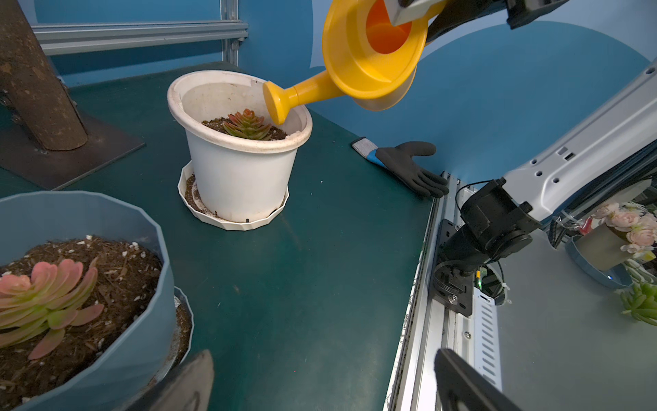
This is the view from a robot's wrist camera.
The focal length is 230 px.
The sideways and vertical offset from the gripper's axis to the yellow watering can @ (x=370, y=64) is 4.2 centimeters to the right and 11.5 centimeters up.
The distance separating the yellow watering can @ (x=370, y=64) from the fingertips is 22.4 centimeters.
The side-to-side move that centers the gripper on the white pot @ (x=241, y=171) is 9.5 centimeters to the left.
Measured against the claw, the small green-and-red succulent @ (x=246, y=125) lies left.
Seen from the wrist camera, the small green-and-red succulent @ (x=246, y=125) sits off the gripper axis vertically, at 6.0 centimeters up.
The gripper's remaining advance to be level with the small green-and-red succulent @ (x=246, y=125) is 24.7 centimeters.
